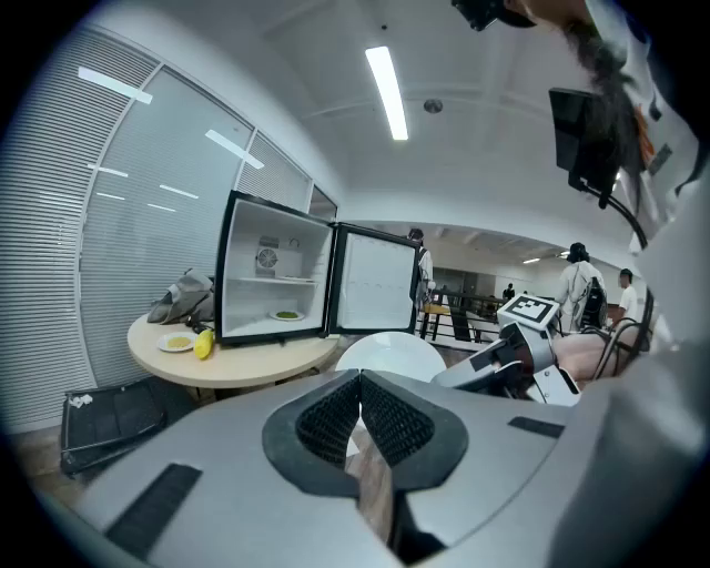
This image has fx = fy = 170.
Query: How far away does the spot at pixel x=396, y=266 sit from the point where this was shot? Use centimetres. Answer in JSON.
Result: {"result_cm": 74.0}
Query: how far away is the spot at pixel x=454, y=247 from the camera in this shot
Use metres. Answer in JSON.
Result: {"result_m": 3.552}
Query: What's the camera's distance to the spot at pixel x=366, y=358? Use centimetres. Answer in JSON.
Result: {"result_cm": 23.9}
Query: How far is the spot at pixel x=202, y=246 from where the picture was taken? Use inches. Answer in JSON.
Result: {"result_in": 41.1}
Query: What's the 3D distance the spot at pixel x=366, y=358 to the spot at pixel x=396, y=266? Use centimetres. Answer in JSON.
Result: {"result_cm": 56.3}
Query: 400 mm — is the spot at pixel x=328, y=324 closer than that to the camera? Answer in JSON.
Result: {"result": false}
